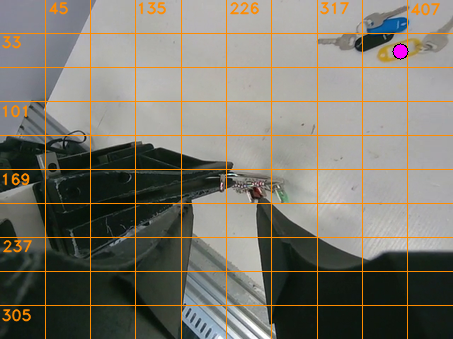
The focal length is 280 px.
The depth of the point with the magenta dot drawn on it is 35.4 cm.
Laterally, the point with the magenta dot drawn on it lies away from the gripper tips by 22.5 cm right.
